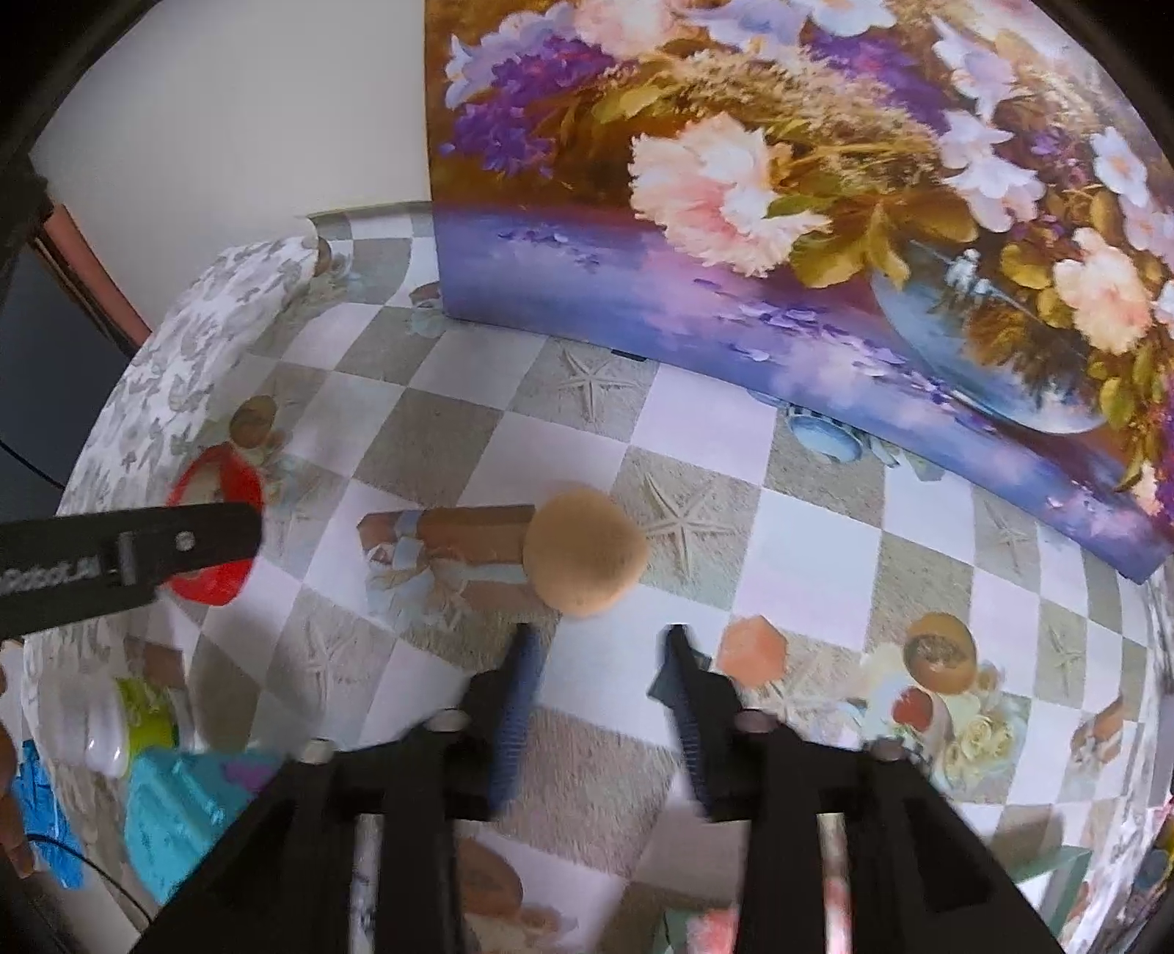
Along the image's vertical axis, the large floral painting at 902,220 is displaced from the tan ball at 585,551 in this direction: up.
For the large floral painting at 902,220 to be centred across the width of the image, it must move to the left.
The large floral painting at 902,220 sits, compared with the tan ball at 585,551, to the right in the photo.
